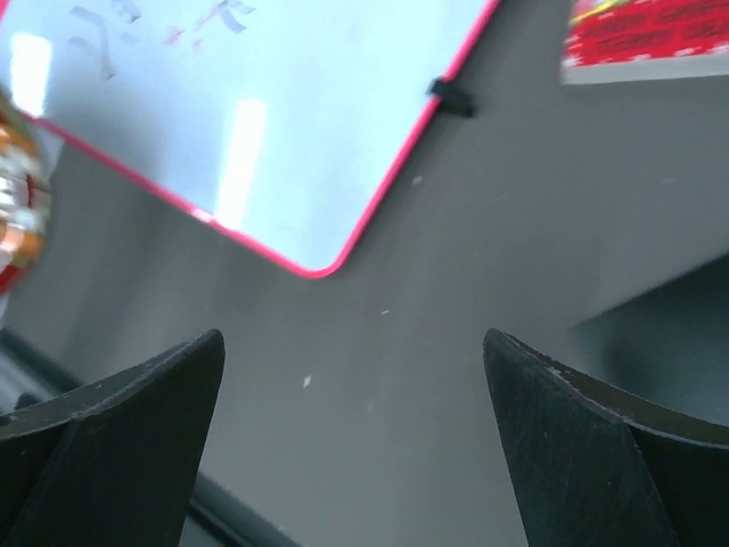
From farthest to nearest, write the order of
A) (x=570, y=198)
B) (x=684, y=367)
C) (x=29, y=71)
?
(x=29, y=71) → (x=570, y=198) → (x=684, y=367)

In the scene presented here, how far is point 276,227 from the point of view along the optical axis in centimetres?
34.1

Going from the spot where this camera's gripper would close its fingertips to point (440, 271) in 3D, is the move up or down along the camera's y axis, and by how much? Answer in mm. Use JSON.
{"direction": "up", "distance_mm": 24}

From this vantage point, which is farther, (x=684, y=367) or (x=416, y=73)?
(x=416, y=73)

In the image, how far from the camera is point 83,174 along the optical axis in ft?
1.984

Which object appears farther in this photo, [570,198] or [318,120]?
[318,120]

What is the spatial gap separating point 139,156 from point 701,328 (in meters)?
0.382

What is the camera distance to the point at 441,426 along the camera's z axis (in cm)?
30.9

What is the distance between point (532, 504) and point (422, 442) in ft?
0.701

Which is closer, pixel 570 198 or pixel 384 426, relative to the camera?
pixel 570 198

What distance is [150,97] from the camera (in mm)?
321

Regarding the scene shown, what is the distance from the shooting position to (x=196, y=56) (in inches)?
12.51

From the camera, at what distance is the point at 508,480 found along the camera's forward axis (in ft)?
0.924

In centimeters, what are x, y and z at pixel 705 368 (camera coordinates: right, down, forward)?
(18.7, 5.0, 24.1)

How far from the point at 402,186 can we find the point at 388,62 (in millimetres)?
92

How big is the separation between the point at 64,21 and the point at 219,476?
1.239 ft

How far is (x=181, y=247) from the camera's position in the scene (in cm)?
47.7

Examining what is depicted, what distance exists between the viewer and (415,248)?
0.344m

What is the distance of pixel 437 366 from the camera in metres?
0.318

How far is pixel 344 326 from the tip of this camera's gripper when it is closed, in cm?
21.4

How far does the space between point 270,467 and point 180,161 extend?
0.837ft

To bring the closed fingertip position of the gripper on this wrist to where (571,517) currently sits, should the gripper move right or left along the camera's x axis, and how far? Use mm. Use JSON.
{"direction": "right", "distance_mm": 45}

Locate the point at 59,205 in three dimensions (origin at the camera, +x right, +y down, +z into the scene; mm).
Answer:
(-430, -101, 622)

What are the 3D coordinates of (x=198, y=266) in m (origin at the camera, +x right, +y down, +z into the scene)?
(-0.170, -0.011, 0.458)

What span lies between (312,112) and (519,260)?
18.3 centimetres

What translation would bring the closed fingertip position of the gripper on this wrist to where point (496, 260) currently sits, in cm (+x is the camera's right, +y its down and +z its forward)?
(9.6, -3.2, 16.3)

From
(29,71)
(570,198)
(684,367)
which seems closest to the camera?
(684,367)
